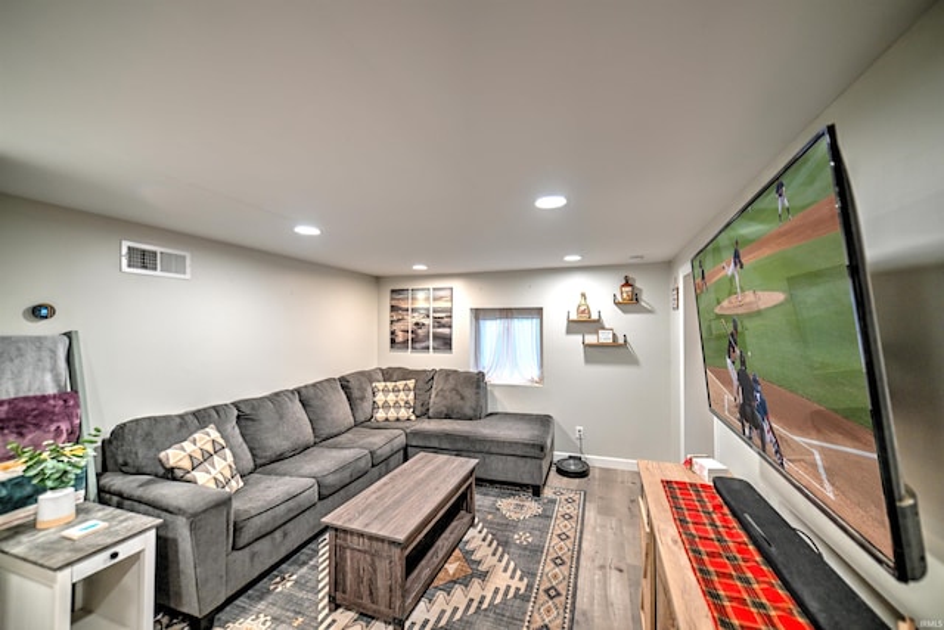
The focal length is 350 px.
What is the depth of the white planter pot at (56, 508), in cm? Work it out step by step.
Edges: (55, 489), (55, 527)
Real size ~ 17.7 cm
Size in the image = 527 - 489 = 38 px
Distance from the camera = focal length * real size / size in the image = 350 * 17.7 / 38 = 163.0 cm
